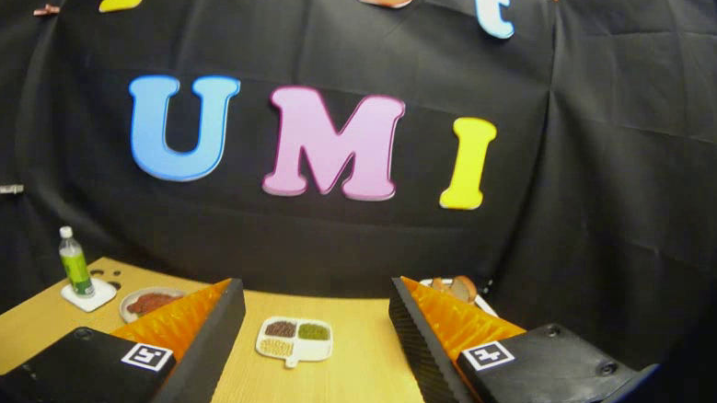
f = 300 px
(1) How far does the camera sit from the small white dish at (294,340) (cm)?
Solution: About 56.4 cm.
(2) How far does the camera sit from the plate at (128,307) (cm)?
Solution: About 50.4 cm.
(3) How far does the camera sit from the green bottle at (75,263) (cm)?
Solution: About 44.6 cm.
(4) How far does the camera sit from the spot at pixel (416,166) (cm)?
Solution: About 83.4 cm.
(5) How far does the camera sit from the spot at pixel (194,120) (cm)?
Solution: About 67.5 cm.
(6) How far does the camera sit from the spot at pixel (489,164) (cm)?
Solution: About 90.2 cm.
